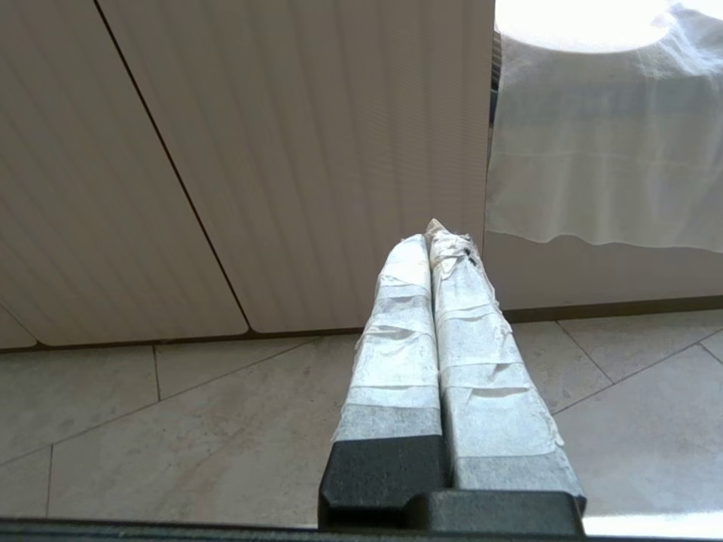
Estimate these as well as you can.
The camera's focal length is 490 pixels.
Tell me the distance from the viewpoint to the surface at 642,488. Approximately 651 millimetres
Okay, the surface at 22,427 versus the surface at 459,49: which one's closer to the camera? The surface at 459,49
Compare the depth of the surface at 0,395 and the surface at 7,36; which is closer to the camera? The surface at 7,36
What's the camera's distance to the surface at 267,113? Approximately 589 millimetres
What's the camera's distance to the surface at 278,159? Approximately 636 millimetres
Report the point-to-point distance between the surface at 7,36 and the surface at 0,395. Approximately 696 millimetres
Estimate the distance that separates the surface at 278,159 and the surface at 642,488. Approximately 674 millimetres
